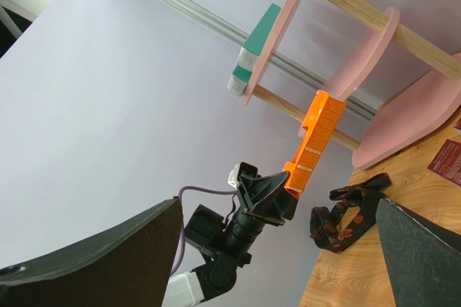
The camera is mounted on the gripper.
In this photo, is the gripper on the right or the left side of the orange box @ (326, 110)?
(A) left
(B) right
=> A
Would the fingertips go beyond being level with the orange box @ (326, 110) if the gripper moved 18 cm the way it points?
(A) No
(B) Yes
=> A
